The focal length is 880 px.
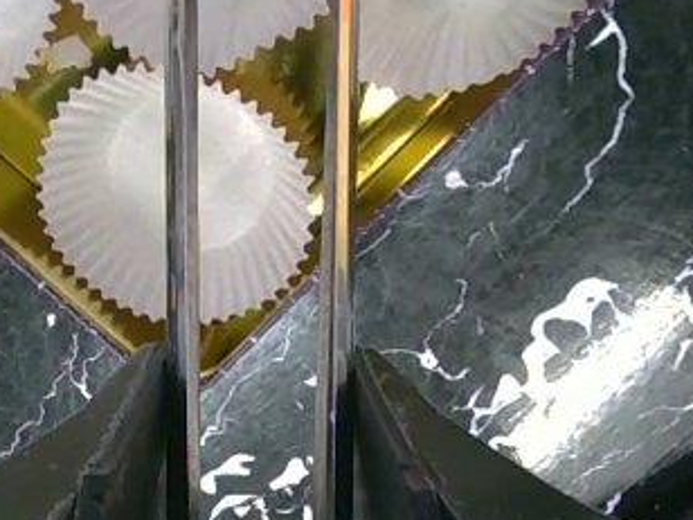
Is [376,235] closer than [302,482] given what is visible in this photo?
Yes

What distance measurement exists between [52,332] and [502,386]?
0.474 ft

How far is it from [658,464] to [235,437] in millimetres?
137

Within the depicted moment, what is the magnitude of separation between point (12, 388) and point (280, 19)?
0.154 metres

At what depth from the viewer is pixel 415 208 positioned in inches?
10.52

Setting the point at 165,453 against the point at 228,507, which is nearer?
the point at 165,453

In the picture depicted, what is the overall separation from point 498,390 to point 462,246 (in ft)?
0.162

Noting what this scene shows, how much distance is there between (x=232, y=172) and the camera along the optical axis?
0.738ft

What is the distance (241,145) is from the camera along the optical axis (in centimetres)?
22.2

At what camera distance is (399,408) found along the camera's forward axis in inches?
4.45

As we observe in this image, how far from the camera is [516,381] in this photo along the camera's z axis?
0.933 feet

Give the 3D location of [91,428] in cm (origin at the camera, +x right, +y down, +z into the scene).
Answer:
(-3.1, 2.0, 10.4)

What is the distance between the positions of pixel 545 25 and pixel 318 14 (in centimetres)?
5.4

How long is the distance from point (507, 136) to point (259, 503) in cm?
14.4

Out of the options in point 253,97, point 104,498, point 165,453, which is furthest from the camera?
point 253,97

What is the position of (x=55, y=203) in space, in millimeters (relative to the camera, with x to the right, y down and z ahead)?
(-77, -15, 228)

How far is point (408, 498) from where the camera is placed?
0.284ft

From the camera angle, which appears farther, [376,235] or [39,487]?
[376,235]

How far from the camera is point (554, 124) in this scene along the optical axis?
0.855 feet

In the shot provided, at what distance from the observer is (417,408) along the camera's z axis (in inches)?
4.48

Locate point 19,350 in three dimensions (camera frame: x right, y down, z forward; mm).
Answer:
(-106, 29, 278)

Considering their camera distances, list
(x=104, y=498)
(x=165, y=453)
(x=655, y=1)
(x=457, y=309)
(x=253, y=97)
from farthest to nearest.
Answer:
(x=457, y=309) → (x=655, y=1) → (x=253, y=97) → (x=165, y=453) → (x=104, y=498)

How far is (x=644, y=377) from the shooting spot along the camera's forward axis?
0.285 meters
